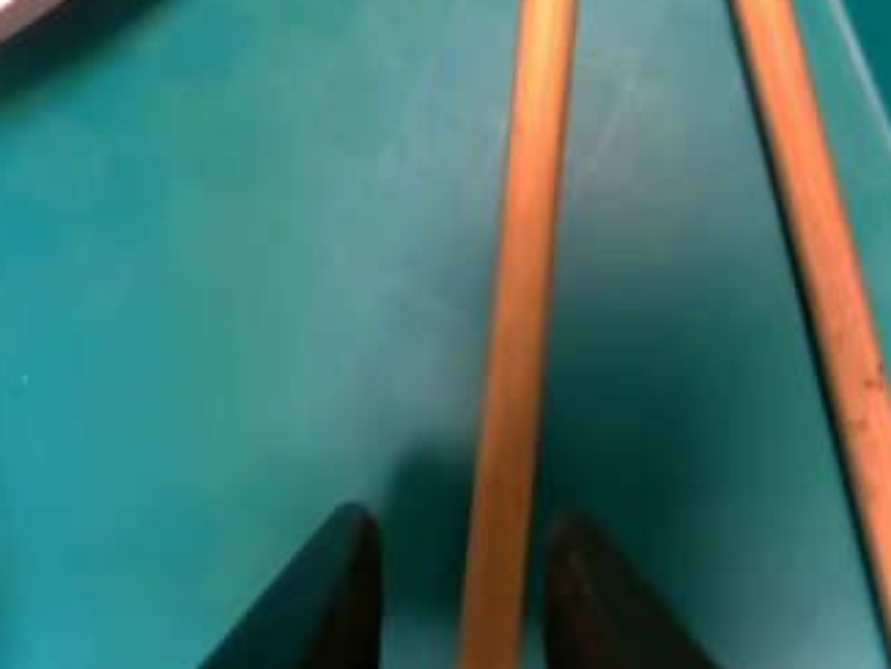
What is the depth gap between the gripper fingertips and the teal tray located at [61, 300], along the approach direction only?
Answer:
4.0 cm
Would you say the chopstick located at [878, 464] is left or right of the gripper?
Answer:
right
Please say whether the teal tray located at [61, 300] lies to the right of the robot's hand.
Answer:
nope
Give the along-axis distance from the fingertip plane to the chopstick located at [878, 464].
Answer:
1.7 cm
